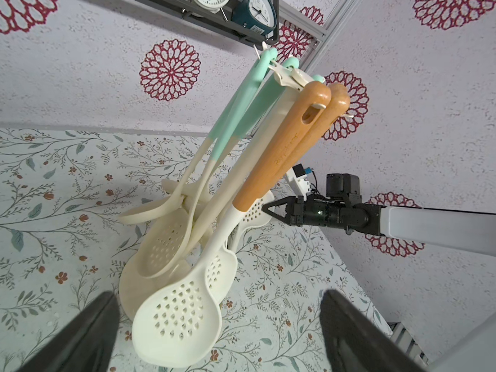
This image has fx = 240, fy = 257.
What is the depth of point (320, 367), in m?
0.480
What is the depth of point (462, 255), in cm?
58.7
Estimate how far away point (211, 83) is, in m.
0.720
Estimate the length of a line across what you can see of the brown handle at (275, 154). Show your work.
True size: about 12.7 cm
Opposite edges: (239, 210), (323, 84)
Apparent size = sqrt((323 - 239)^2 + (210 - 84)^2) = 151 px
